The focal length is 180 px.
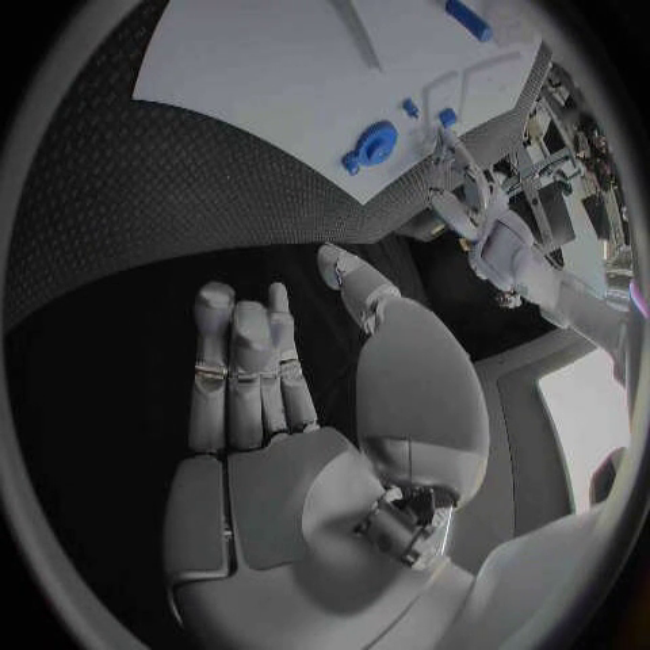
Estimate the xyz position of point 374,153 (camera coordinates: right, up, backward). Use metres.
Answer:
(0.069, 0.174, -0.187)

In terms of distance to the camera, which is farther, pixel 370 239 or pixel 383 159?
pixel 370 239

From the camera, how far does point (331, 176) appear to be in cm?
23.1

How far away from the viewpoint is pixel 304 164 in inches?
7.59

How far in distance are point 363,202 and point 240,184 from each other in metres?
0.272

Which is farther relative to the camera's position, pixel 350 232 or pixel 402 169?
pixel 350 232

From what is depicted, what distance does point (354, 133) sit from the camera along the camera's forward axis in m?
0.168

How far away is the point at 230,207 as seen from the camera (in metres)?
0.195

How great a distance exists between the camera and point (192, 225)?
178 mm

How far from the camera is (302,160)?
0.588 ft

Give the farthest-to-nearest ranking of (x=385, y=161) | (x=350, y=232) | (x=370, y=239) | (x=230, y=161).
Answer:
1. (x=370, y=239)
2. (x=350, y=232)
3. (x=385, y=161)
4. (x=230, y=161)

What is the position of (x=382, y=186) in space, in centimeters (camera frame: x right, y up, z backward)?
(12.8, 22.7, -32.0)

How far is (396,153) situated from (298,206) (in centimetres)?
17.7

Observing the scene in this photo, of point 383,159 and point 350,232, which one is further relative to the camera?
point 350,232

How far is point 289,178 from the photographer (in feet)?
0.667

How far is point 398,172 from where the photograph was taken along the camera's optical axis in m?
0.288

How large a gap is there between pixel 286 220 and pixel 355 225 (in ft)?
0.805

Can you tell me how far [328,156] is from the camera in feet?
0.625

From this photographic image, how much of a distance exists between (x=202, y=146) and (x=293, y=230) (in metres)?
0.235

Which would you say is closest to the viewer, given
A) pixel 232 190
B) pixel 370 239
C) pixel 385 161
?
pixel 232 190

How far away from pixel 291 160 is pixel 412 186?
1.154 feet

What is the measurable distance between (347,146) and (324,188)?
7.8 cm

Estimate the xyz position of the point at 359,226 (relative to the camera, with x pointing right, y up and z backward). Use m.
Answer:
(0.114, 0.227, -0.493)
